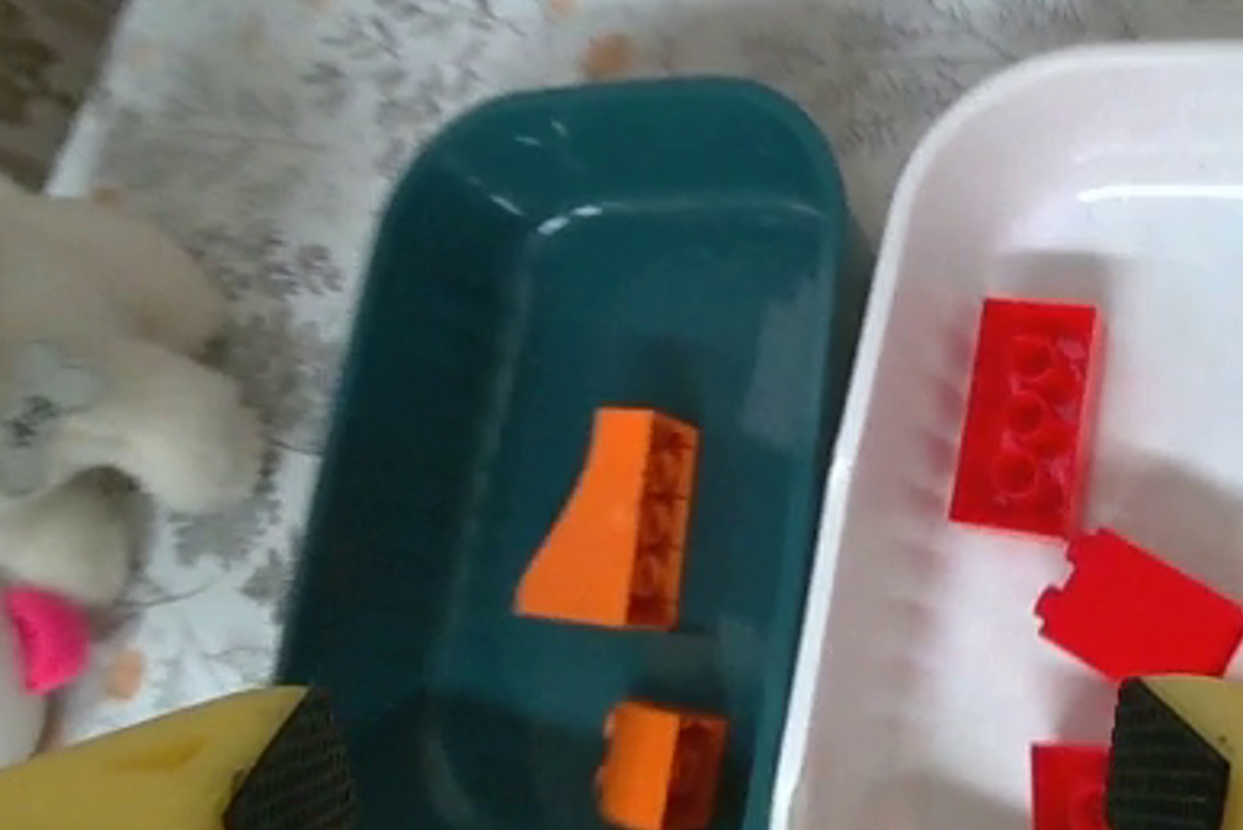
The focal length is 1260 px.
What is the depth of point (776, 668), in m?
0.303
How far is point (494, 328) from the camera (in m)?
0.445
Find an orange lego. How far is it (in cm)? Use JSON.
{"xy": [610, 568], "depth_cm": 36.6}
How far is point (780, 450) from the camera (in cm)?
39.0
